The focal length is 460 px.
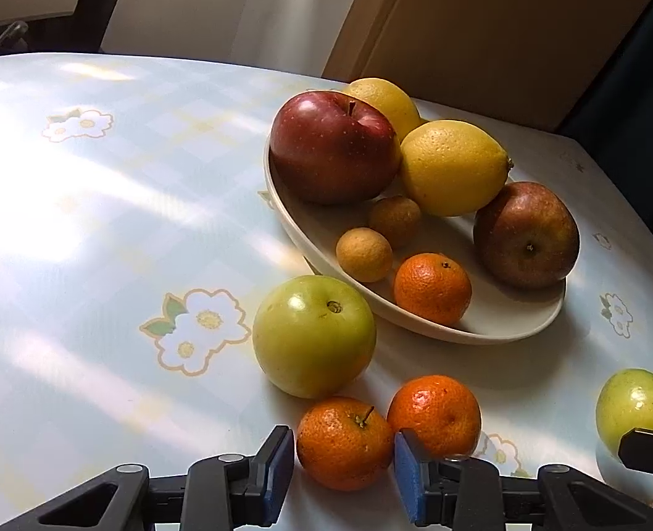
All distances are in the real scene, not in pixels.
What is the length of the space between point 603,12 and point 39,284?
592 mm

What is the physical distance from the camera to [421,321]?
0.633ft

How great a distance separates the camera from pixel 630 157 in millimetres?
525

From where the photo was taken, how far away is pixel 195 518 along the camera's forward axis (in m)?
0.071

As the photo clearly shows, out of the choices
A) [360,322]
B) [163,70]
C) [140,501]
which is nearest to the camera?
[140,501]

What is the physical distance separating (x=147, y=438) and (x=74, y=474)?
3.1cm

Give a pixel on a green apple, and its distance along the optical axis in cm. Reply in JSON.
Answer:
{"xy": [313, 334], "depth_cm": 15.7}

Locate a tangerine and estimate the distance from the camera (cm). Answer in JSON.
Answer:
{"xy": [344, 445], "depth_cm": 14.0}

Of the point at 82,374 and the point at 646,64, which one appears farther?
the point at 646,64

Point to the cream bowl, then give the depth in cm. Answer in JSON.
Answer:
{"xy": [474, 337], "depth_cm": 19.8}

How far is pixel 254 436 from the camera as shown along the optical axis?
16.4 cm

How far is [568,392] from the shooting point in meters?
0.236

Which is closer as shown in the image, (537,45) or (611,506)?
(611,506)

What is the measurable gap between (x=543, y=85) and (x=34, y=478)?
0.599 m

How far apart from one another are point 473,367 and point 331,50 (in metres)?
0.408

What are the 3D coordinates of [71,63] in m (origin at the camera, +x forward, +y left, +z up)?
(0.295, 0.197, 0.164)

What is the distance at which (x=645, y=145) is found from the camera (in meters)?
0.502

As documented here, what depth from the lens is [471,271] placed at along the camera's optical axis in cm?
26.6

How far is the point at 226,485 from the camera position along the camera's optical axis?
0.281 ft

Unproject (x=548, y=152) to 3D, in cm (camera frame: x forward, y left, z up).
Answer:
(47.5, -25.2, 13.6)
